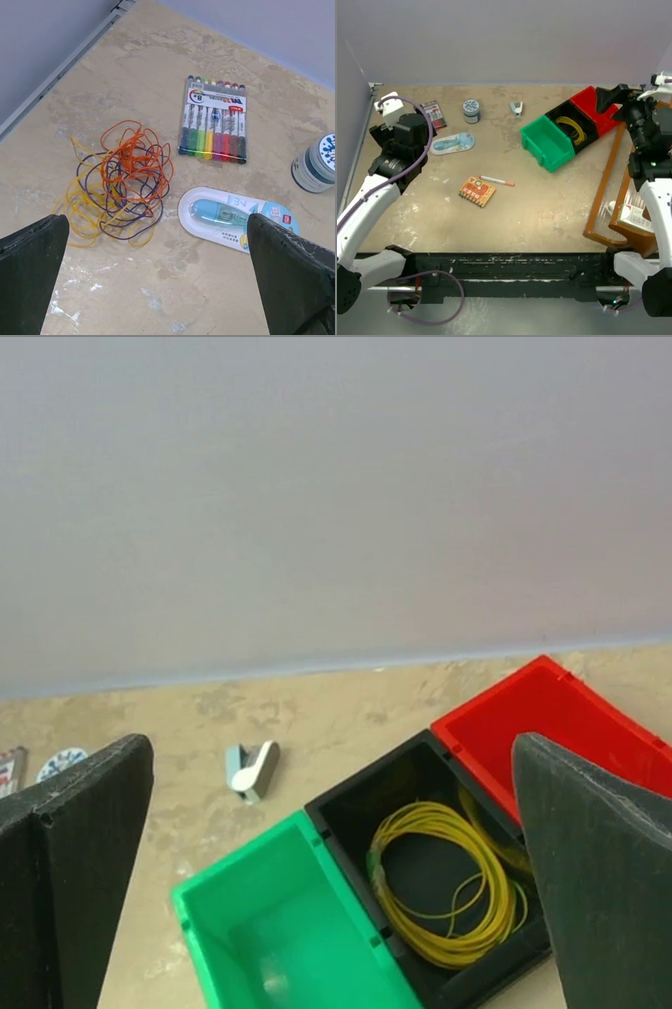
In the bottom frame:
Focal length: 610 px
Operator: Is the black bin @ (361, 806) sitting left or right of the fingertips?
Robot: right
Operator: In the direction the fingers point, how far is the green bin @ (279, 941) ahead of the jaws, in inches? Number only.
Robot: 2.5
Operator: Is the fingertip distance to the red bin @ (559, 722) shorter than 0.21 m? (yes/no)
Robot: no
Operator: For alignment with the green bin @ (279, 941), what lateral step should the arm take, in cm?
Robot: left 4.6
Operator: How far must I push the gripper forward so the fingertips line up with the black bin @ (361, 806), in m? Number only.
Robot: 0.153
